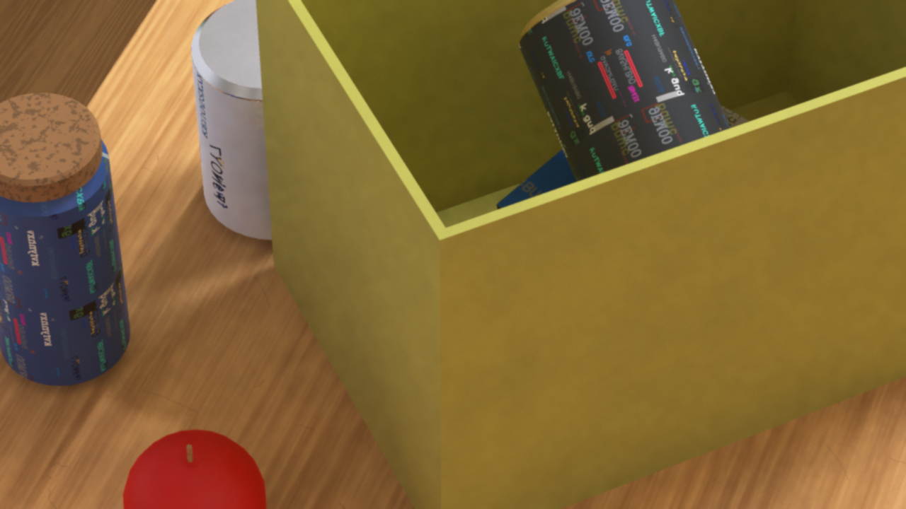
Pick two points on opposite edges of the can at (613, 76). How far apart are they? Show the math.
Actual size ≈ 7.2 cm
Opposite edges: (545, 106), (692, 43)
Size in the image = √((692 - 545)² + (106 - 43)²) = 160 px
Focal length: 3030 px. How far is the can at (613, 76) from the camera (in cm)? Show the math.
Depth = focal length × actual size / size in the image = 3030 × 7.2 / 160 = 136.3 cm
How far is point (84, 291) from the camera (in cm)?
142.9
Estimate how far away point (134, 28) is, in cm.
285.5
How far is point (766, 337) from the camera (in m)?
1.406
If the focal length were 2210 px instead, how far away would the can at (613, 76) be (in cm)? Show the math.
Depth = focal length × actual size / size in the image = 2210 × 7.2 / 160 = 99.5 cm
